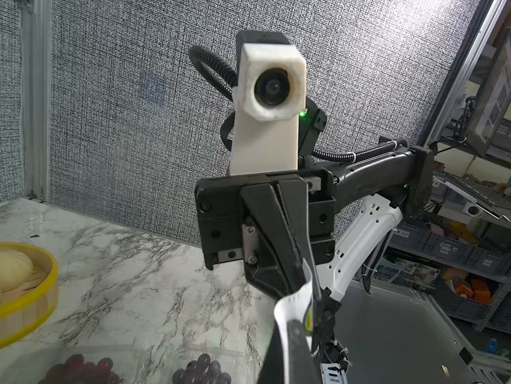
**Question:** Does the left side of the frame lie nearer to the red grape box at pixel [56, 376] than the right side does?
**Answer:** yes

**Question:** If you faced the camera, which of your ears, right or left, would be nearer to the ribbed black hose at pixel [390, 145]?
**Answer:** left

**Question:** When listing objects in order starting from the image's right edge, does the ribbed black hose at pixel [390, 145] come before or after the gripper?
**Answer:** before

